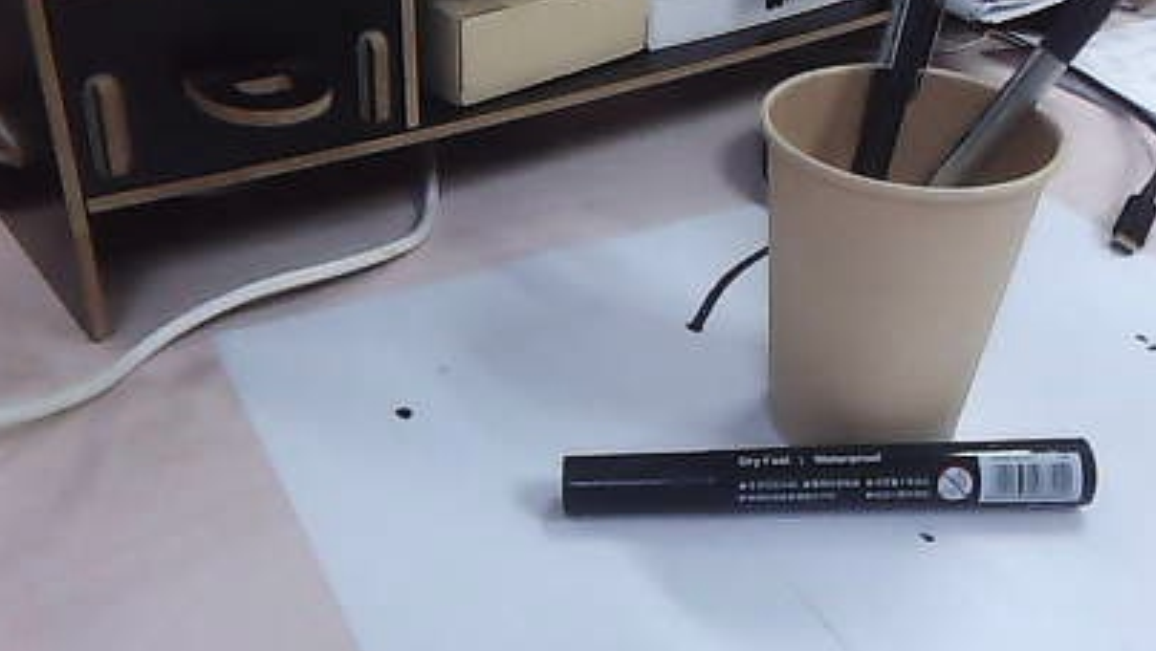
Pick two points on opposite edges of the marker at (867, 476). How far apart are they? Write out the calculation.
Real span ≈ 13.8 cm
Edges: (560, 483), (1096, 472)
Apparent span = √((1096 - 560)² + (483 - 472)²) = 536 px
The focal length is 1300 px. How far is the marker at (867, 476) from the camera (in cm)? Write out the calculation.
Depth = focal length · real span / apparent span = 1300 · 13.8 / 536 = 33.5 cm
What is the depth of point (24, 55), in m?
0.35
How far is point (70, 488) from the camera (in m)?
0.33
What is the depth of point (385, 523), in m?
0.33
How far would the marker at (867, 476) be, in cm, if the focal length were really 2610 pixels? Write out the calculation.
Depth = focal length · real span / apparent span = 2610 · 13.8 / 536 = 67.2 cm
